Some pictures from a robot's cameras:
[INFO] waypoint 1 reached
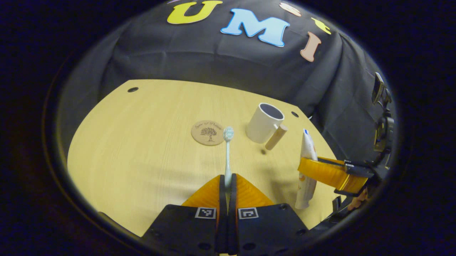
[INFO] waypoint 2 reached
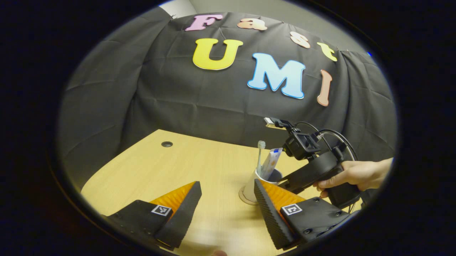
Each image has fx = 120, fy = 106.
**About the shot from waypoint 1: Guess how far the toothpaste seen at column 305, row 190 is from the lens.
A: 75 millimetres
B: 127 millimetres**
B

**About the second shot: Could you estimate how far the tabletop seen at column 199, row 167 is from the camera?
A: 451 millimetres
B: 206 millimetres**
A

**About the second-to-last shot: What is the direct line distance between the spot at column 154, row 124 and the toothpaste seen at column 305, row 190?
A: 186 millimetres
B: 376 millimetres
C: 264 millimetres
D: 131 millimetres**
B

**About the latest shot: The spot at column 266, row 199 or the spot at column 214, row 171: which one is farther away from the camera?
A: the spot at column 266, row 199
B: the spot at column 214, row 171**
B

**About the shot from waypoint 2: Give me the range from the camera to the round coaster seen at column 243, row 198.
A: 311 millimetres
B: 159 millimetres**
A

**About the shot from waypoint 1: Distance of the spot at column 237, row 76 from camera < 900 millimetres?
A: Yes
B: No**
A

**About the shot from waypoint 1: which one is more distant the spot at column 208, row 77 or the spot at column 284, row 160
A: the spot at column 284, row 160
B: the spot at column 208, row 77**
B

